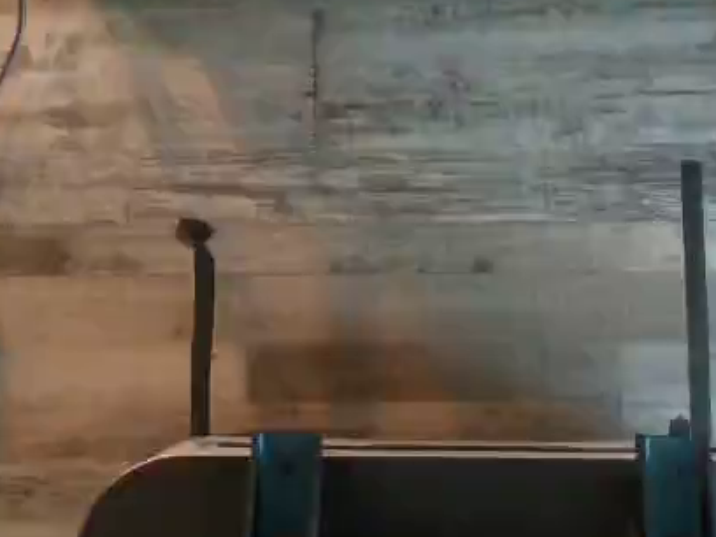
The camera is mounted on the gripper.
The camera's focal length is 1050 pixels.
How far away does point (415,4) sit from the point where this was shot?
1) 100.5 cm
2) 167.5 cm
1)
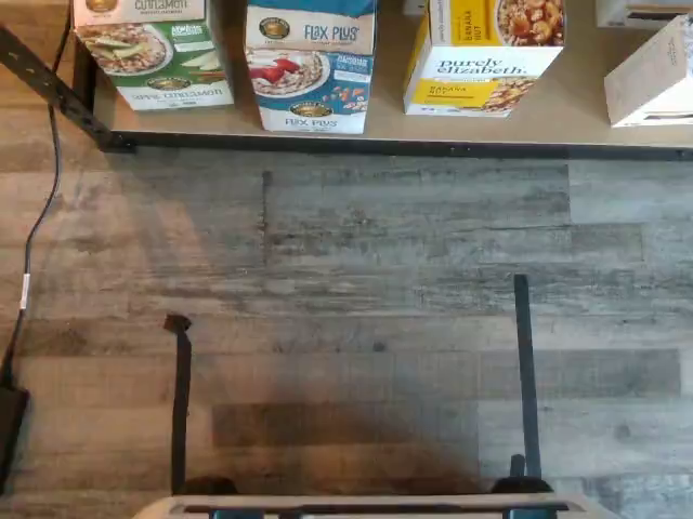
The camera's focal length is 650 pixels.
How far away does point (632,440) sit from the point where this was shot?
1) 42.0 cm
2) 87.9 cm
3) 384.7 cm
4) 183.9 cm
2)
